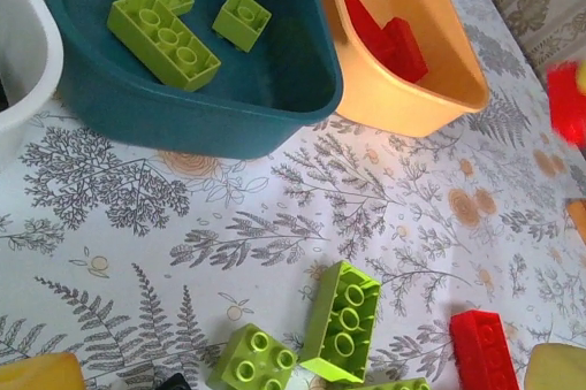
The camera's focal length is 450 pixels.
In the comparison between the dark teal container at [276, 89] and the white container at [13, 23], the closer to the camera is the white container.
Judging from the image, the lime-green lego at [343, 313] is about 2.6 inches long.
The span of the lime-green lego at [343, 313] from edge to edge is 1.4 inches.
